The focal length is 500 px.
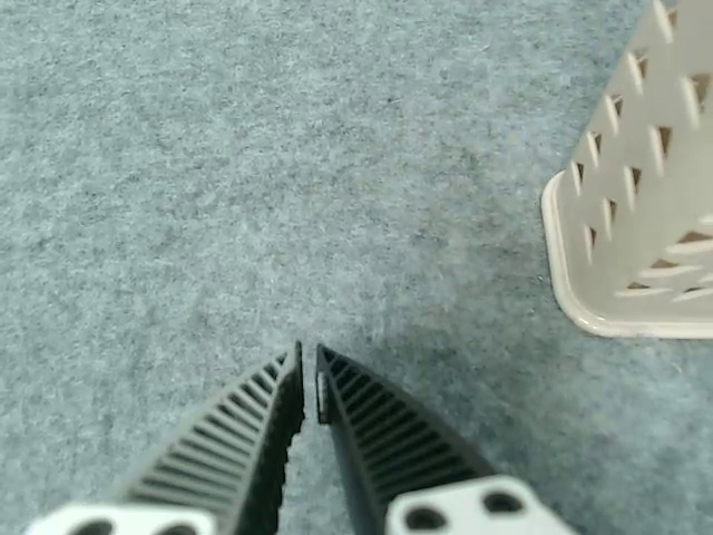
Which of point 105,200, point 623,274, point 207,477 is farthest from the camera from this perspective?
point 105,200

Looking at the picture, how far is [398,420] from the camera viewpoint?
0.323ft

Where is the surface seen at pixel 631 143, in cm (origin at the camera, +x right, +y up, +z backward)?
(6.4, 2.9, -11.8)

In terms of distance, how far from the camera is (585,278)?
148 millimetres

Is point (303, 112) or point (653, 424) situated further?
point (303, 112)

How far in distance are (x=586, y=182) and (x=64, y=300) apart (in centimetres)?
16.8

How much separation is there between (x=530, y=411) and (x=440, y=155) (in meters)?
0.094

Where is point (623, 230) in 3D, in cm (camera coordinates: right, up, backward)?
(6.5, 0.9, -12.3)

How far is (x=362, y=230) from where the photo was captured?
0.570 ft

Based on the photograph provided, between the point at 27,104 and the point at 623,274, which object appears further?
the point at 27,104

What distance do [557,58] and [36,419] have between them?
0.744ft

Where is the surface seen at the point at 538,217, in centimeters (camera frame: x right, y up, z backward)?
(6.3, 1.7, -17.2)

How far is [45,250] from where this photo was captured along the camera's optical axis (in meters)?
0.177

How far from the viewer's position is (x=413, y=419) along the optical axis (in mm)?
98

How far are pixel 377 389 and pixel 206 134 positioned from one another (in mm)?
134

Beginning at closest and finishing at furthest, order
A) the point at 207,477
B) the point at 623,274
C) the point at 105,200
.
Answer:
the point at 207,477, the point at 623,274, the point at 105,200

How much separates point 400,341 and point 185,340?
0.223 feet

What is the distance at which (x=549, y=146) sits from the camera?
0.185 metres

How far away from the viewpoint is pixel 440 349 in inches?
6.08

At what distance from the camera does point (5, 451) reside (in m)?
0.149

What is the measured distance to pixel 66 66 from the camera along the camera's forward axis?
220 mm

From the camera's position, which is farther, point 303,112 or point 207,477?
point 303,112

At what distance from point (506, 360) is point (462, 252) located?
0.038 metres
